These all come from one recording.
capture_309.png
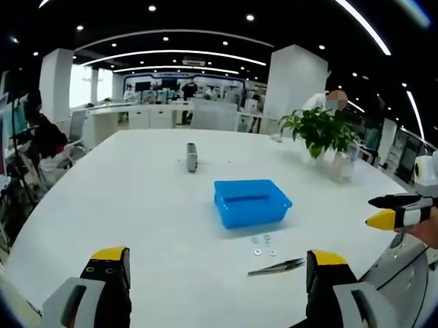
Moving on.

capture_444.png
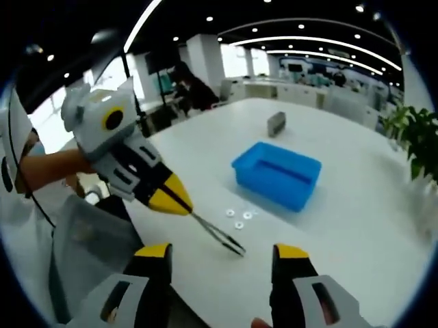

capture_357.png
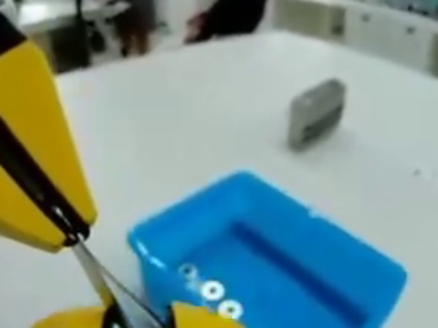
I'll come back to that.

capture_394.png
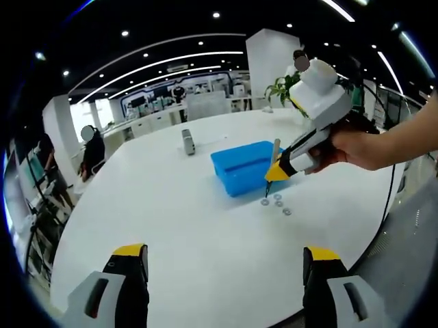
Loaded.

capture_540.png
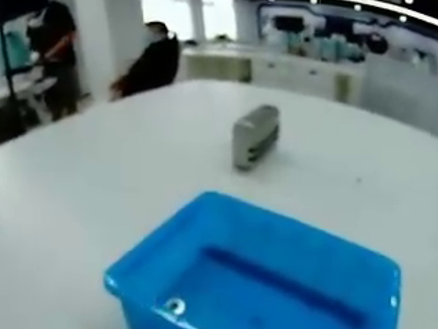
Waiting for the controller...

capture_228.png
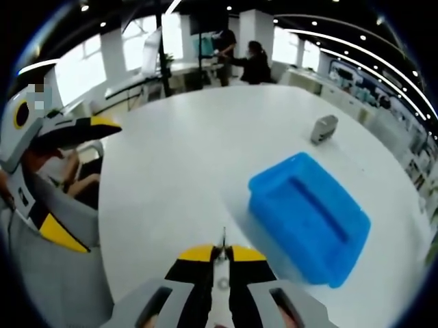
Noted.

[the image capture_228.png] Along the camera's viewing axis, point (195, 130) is 0.34 m out.
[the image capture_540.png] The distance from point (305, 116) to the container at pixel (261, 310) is 0.57 m.
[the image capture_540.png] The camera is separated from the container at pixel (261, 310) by 0.19 m.
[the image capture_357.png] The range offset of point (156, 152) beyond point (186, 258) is 0.14 m.
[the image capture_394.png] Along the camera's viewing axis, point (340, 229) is 0.18 m out.
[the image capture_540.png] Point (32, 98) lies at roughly 1.78 m from the camera.
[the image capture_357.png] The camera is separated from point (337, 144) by 0.44 m.
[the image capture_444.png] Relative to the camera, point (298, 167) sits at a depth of 0.31 m.
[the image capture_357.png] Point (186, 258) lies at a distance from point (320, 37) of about 3.66 m.
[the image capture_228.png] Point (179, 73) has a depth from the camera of 1.48 m.
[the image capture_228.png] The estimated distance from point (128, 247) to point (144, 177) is 0.13 m.
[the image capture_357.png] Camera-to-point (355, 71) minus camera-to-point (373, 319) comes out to 0.55 m.
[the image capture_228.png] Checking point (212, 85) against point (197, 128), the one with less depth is point (197, 128).
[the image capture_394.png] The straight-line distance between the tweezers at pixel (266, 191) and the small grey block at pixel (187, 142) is 0.31 m.
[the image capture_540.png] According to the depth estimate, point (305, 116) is 0.68 m from the camera.
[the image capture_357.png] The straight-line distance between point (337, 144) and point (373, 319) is 0.29 m.
